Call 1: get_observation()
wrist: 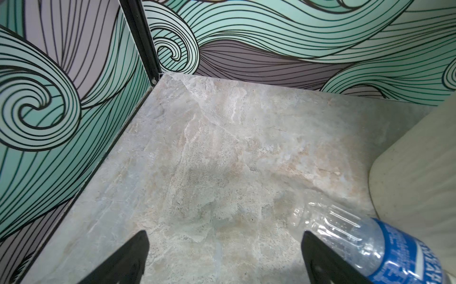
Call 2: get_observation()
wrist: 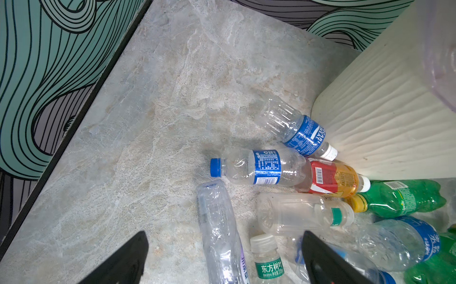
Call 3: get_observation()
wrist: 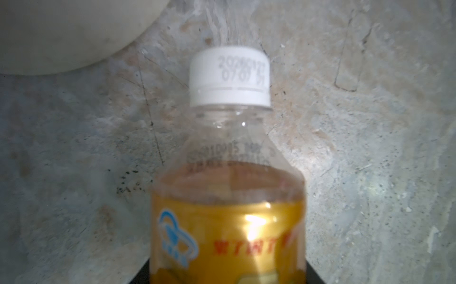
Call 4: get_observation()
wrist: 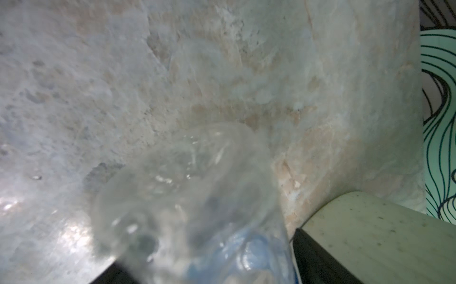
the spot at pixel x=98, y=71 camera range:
3 inches
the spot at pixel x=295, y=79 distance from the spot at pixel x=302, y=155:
2 inches
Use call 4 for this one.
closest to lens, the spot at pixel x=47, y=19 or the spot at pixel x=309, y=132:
the spot at pixel x=47, y=19
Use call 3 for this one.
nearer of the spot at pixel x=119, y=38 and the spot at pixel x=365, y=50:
the spot at pixel x=119, y=38
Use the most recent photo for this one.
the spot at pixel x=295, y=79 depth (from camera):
5 inches
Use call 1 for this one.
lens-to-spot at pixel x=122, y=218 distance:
9 inches
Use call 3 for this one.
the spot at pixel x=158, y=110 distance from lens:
4 inches
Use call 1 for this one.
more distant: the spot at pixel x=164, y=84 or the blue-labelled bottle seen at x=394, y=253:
the spot at pixel x=164, y=84
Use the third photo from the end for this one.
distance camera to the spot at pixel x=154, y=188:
11 inches
